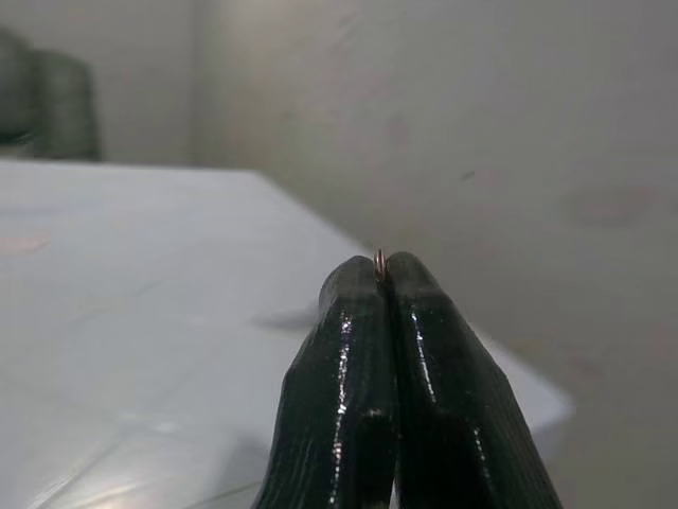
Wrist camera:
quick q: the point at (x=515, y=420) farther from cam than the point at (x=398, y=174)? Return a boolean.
False

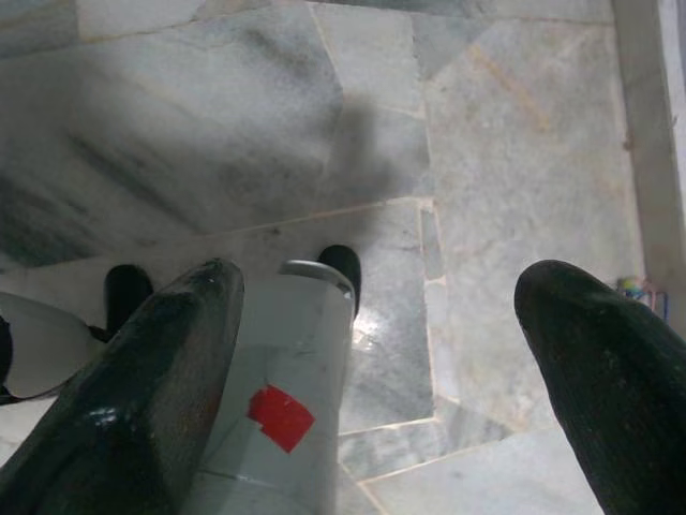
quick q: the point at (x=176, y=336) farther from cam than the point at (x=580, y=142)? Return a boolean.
False

